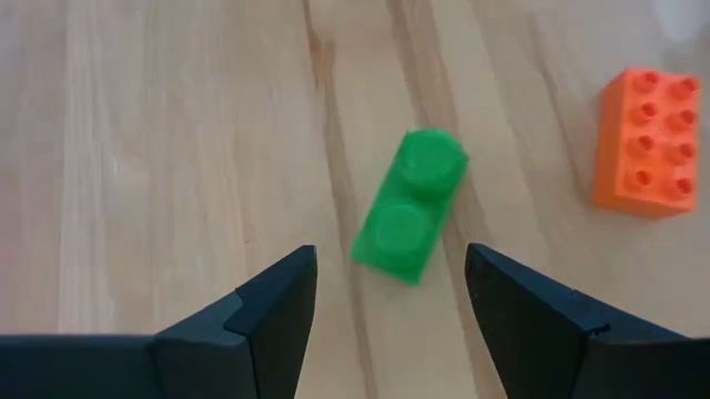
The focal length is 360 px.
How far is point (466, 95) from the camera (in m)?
0.19
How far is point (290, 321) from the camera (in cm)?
8.0
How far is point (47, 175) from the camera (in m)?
0.19
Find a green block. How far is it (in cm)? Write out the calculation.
Position in the image: (407, 215)
Edges: (381, 187), (446, 216)
Size in the image = √((446 - 381)² + (216 - 187)²) = 71 px
Physical size ≈ 3.1 cm
Distance = focal length · physical size / size in the image = 360 · 3.1 / 71 = 15.7 cm
